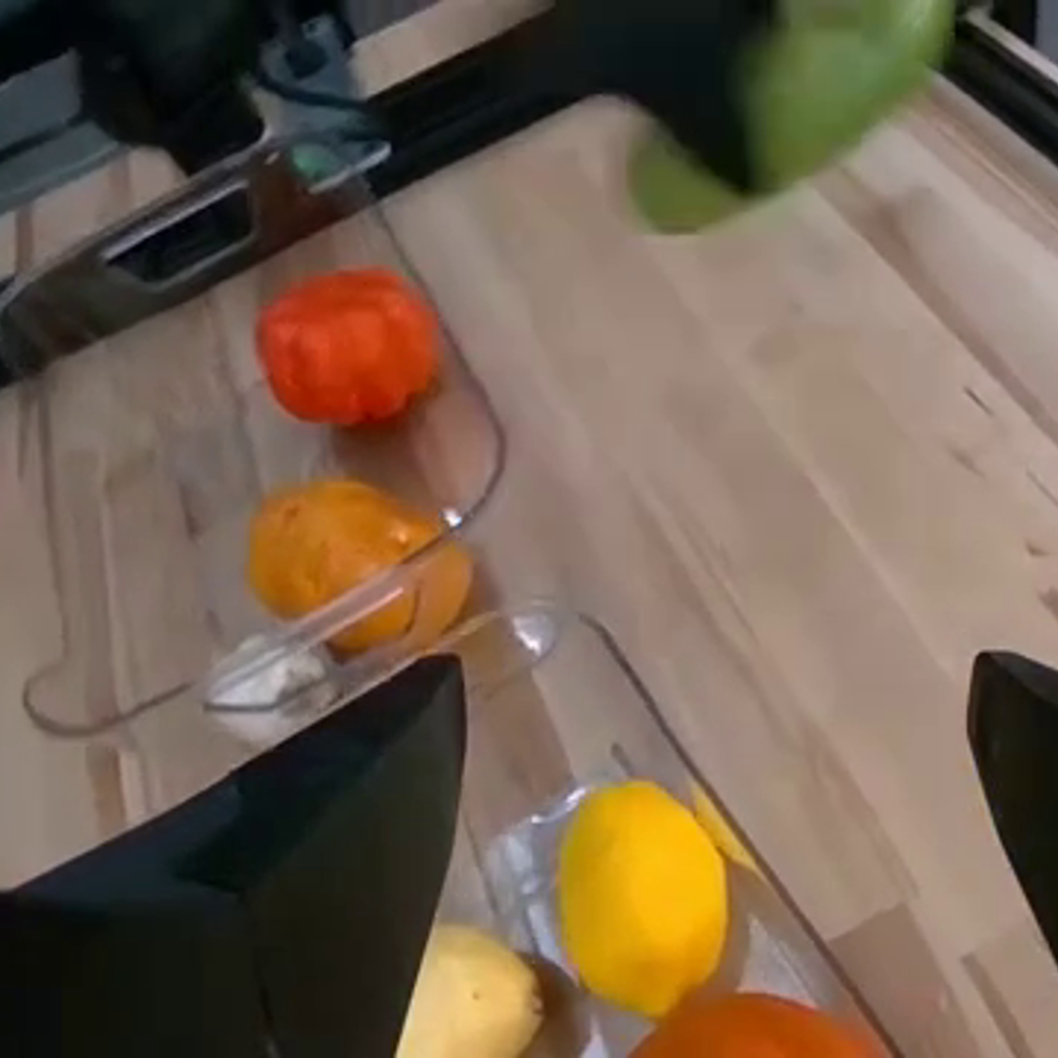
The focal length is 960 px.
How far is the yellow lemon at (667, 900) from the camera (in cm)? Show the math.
Actual size ~ 5.0 cm
Edge pixels: (559, 900), (727, 900)
Size in the image = 727 - 559 = 168 px
Distance = focal length * actual size / size in the image = 960 * 5.0 / 168 = 28.6 cm
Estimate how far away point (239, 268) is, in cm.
56.0
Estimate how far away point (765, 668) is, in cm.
35.4
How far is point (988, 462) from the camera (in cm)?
37.7
